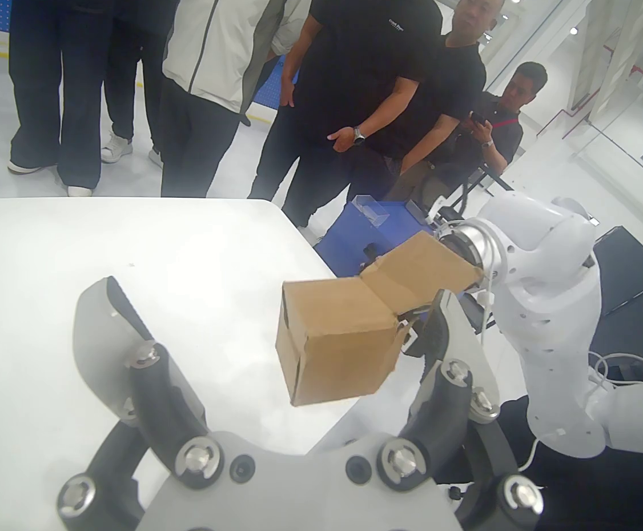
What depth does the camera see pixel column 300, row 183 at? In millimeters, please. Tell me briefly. About 1439mm.
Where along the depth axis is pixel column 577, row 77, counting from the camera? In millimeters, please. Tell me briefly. The camera is 5044mm from pixel column 577, row 77.
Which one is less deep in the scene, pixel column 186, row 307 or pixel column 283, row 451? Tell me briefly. The closer one is pixel column 283, row 451.
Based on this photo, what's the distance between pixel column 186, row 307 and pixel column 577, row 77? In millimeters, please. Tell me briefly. ~7697mm
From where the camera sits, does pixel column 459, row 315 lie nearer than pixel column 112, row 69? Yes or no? yes
